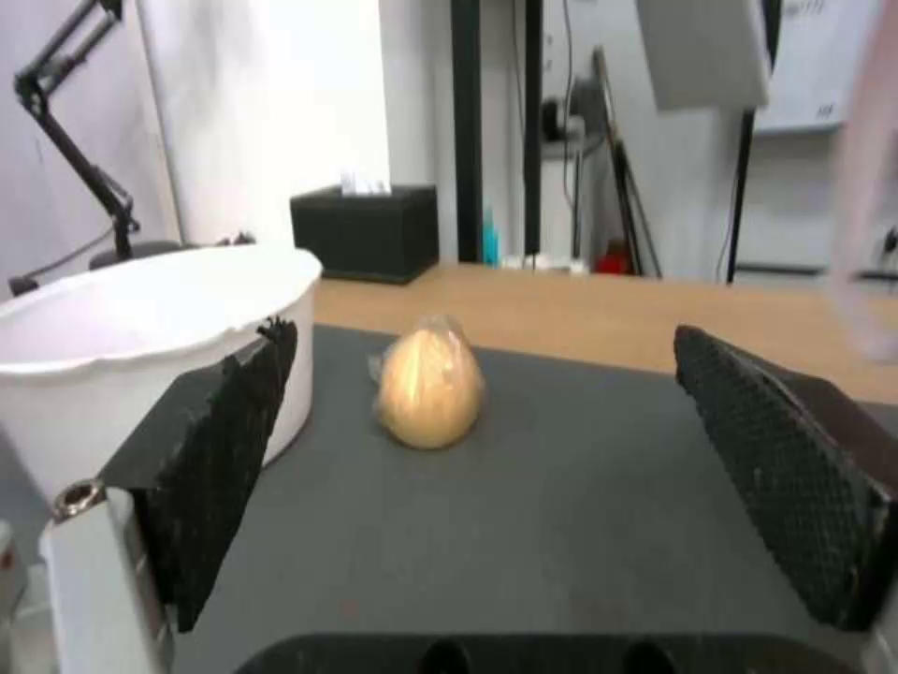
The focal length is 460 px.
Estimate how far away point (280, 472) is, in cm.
32.4
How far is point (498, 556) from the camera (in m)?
0.255
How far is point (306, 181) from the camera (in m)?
0.836
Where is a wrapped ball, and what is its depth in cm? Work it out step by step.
Position in the image: (431, 393)
Endpoints: (378, 411), (477, 362)
Size in pixels = √((477 − 378)² + (411 − 362)²) = 110 px
Real size ≈ 7.9 cm
Depth = focal length × real size ÷ size in pixels = 460 × 7.9 ÷ 110 = 33.0 cm
